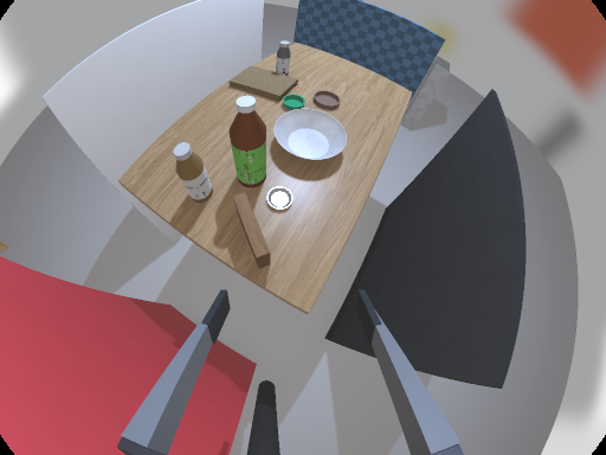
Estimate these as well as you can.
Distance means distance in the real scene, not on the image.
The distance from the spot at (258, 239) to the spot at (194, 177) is 166 millimeters.
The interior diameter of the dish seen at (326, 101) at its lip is 73 millimeters.
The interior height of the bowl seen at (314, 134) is 41 millimeters.
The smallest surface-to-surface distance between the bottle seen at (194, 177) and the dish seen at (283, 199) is 120 millimeters.
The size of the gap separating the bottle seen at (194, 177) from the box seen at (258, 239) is 79 millimeters.
